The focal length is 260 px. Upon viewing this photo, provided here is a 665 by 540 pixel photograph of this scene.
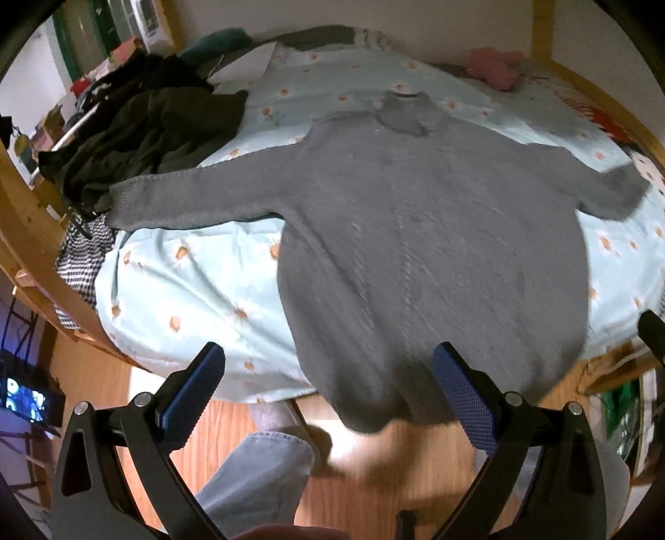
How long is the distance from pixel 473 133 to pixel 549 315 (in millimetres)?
380

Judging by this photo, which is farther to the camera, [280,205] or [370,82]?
[370,82]

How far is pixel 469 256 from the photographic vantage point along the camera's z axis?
305 millimetres

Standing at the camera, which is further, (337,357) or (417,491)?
(417,491)

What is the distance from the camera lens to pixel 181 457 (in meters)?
0.600

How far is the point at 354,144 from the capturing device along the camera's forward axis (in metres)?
0.408

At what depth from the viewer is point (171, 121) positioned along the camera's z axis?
0.463 m

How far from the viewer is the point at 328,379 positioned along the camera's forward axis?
30.3 centimetres

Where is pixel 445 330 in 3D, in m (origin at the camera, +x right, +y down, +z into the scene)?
(0.144, 0.064, 0.298)

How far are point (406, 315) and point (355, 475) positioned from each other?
566mm

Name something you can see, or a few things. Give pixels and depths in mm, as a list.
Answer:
- sweater (416,249): 315 mm

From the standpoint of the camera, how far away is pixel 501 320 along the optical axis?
0.944 feet

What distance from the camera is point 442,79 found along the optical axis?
50.2 centimetres

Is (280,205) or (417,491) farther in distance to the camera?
(417,491)

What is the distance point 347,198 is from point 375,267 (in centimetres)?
11.0

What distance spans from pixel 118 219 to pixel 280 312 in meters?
0.433

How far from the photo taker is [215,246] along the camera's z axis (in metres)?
0.339

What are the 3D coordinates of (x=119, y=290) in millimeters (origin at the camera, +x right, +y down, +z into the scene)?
(-373, 20, 340)
